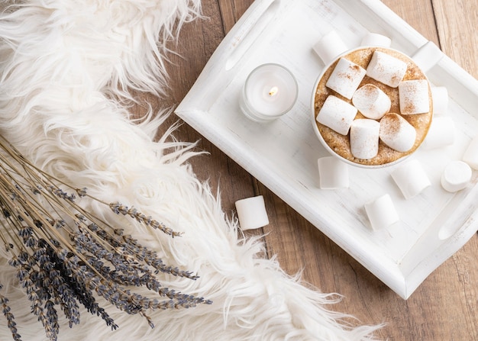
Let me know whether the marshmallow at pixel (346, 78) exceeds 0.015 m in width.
Yes
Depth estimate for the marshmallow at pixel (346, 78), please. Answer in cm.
Looks like 57.2 cm.
